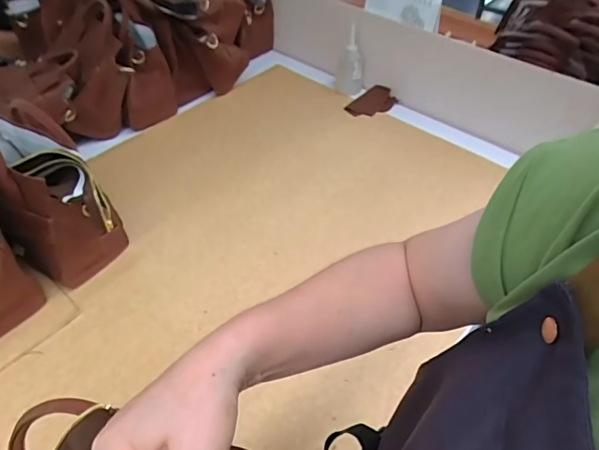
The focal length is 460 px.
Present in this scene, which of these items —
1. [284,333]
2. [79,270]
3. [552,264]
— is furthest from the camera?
[79,270]

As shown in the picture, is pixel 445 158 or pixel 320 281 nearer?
pixel 320 281

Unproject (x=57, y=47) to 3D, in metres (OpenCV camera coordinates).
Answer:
(-0.526, -0.384, 0.993)

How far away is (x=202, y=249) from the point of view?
0.78 meters

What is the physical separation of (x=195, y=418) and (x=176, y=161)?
2.527 feet

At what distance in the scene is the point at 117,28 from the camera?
0.95 metres

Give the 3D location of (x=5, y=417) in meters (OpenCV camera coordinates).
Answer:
(-0.377, 0.247, 0.586)

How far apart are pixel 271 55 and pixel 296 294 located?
1.01 metres

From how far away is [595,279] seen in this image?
20.2cm

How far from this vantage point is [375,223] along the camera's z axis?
2.818 ft

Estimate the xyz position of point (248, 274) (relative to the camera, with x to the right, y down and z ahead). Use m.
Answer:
(-0.085, 0.082, 0.754)

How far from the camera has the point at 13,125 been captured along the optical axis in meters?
0.69

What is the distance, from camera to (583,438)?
168mm

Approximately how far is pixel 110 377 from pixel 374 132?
0.72 meters

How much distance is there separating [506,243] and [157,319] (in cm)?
56.6

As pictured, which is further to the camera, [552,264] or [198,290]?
[198,290]

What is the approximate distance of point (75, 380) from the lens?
617 mm

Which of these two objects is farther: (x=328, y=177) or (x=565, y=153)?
(x=328, y=177)

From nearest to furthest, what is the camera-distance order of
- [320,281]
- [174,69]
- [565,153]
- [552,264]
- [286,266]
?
[552,264] < [565,153] < [320,281] < [286,266] < [174,69]

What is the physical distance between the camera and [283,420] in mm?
584

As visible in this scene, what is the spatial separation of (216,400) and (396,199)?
0.68 metres

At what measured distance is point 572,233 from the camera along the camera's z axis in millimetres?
221

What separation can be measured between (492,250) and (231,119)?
0.83m
